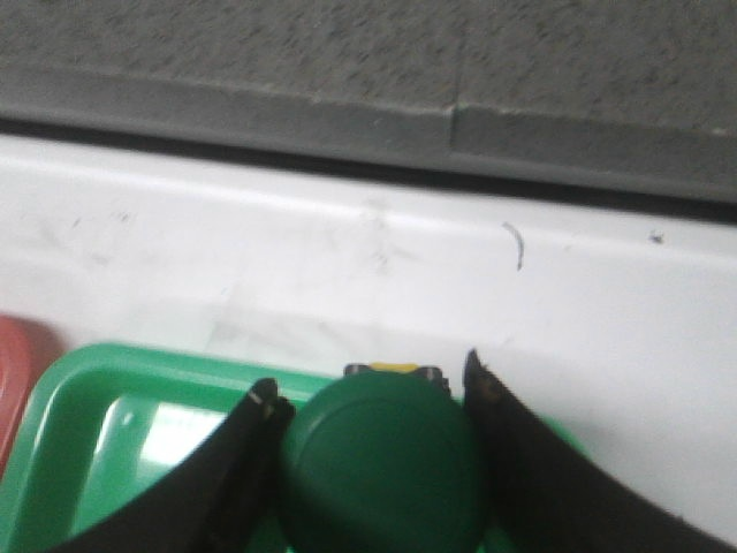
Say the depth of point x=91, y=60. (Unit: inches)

9.8 in

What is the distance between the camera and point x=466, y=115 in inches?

9.1 in

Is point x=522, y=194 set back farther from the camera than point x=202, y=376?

yes

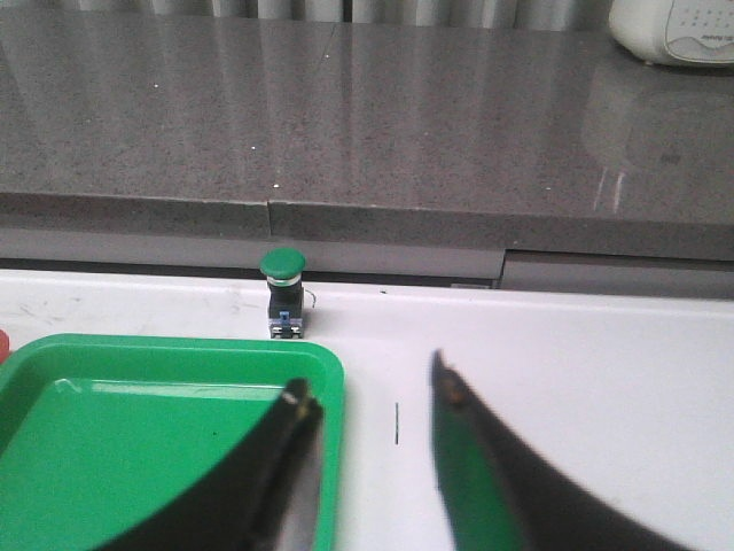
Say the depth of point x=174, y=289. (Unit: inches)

22.1 in

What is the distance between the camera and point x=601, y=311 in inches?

21.6 in

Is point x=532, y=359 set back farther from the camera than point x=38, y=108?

no

